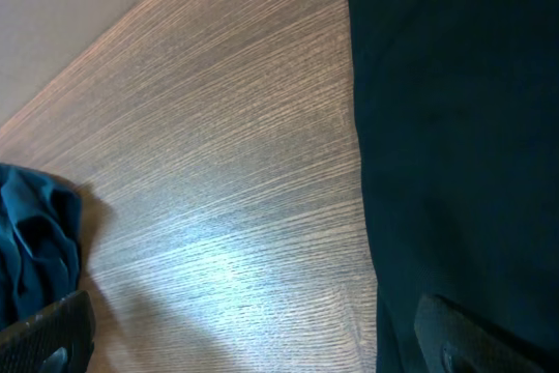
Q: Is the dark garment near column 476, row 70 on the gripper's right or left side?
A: Right
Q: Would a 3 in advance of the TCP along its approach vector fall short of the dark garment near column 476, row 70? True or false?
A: True
